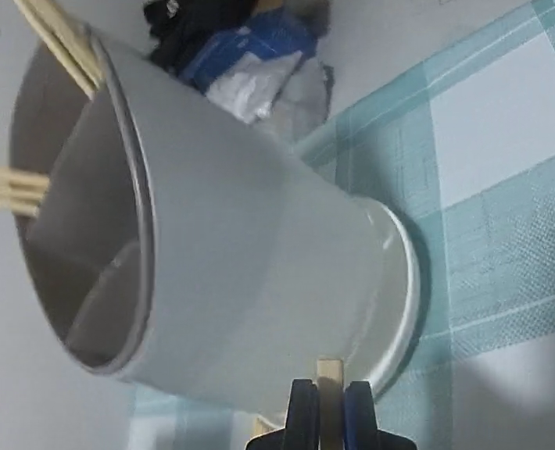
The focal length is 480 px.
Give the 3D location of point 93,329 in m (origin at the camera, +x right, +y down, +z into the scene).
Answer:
(-0.073, 0.039, 0.177)

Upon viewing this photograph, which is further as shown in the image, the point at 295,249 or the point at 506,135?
the point at 506,135

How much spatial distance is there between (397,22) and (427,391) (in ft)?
3.901

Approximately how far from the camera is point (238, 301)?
150 mm

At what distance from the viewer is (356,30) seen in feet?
4.311

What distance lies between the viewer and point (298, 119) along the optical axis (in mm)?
1159

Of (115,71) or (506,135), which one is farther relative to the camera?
(506,135)

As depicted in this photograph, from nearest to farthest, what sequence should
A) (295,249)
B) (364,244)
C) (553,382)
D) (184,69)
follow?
(553,382) < (295,249) < (364,244) < (184,69)

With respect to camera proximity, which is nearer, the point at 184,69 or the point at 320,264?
the point at 320,264

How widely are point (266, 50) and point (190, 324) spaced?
50.75 inches

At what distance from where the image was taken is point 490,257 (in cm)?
17.0

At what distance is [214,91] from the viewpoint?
135.2 centimetres

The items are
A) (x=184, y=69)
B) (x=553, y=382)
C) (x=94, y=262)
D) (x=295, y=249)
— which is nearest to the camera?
(x=553, y=382)

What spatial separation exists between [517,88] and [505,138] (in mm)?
29

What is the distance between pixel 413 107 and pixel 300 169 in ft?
0.328

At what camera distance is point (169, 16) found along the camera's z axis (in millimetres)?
1274

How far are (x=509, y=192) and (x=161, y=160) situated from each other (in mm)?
131

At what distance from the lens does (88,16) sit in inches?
51.02

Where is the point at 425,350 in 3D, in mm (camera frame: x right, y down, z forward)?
(57, 48, 176)

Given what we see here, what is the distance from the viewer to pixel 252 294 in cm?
15.2

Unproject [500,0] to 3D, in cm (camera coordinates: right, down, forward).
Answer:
(46.1, -49.9, 87.9)

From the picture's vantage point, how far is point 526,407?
0.132 m

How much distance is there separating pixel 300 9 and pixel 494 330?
1549mm
